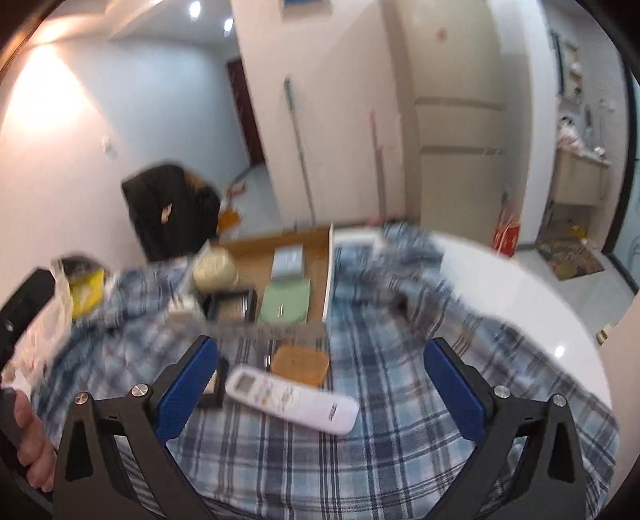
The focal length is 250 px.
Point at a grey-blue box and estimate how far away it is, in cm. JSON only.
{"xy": [287, 262], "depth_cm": 37.4}
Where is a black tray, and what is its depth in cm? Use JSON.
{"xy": [230, 306], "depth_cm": 35.7}
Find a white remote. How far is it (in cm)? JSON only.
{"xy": [292, 398], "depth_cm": 21.9}
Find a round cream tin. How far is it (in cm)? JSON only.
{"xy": [214, 269], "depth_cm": 35.8}
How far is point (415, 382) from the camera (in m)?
0.22
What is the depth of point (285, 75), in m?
1.22
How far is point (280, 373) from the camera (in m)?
0.24
